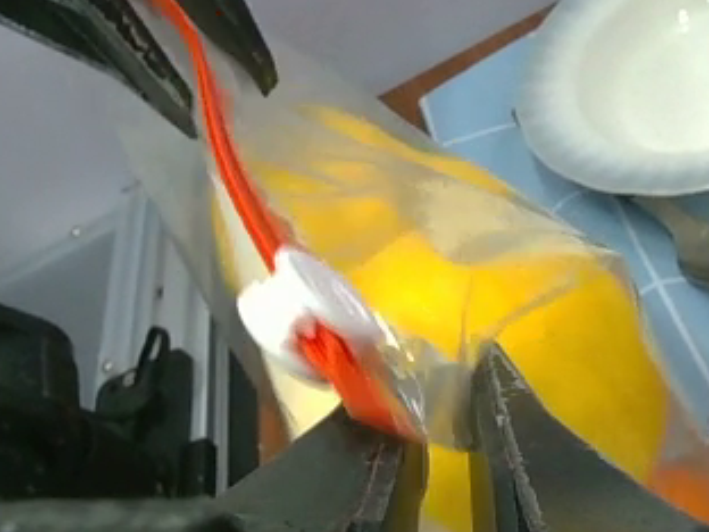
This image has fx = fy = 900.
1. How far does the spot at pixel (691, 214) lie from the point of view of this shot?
~41.6 centimetres
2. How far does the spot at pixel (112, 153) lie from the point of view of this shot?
~70.5 centimetres
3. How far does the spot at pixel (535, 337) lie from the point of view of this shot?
~17.0 centimetres
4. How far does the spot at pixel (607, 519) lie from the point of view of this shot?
~7.3 centimetres
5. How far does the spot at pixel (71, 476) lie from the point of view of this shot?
~43.8 centimetres
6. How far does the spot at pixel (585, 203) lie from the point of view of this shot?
~46.0 centimetres
